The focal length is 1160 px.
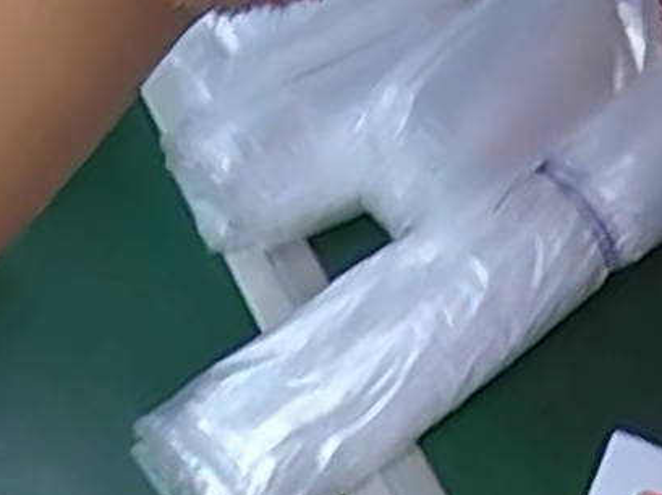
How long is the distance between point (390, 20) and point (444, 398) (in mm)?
189

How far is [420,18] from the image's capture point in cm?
57.3

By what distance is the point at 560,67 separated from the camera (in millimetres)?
546

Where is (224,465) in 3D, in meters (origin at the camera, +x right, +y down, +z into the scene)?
(-0.045, 0.092, 0.493)

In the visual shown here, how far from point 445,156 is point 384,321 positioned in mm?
77

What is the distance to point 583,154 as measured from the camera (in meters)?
0.545

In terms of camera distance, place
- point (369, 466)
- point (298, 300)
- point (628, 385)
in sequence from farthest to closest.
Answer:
point (628, 385) → point (298, 300) → point (369, 466)

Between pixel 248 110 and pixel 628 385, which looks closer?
pixel 248 110

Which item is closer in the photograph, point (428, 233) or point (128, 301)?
point (428, 233)

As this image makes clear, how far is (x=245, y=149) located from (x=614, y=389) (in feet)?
0.820

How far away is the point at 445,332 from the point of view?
1.671ft

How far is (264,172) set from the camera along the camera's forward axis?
0.550 m

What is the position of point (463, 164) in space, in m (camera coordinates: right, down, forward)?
(0.058, -0.036, 0.510)

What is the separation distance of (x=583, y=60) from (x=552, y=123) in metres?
0.038

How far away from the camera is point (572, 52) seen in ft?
1.802

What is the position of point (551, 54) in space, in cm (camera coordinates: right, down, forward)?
(10.3, -9.0, 54.5)

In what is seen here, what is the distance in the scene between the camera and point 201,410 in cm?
50.4

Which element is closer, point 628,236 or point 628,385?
point 628,236

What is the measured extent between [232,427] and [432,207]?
0.440ft

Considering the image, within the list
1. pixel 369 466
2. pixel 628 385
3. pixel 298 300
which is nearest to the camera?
pixel 369 466

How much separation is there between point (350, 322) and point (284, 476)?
0.073 m

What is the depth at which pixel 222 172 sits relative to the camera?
0.553 metres

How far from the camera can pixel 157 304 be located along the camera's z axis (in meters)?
0.597
